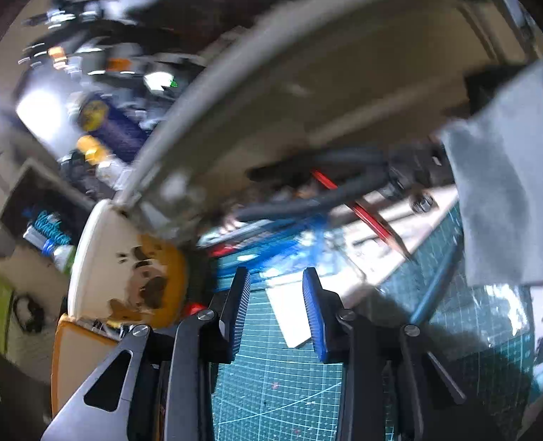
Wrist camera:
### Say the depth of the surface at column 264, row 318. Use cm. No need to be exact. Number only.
16

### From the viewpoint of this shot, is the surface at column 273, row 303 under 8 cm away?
No

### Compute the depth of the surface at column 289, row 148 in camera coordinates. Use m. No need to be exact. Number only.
0.22

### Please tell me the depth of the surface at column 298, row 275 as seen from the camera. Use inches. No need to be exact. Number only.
6

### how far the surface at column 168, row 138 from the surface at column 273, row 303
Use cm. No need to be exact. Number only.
15

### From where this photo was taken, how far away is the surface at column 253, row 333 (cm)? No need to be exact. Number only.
16

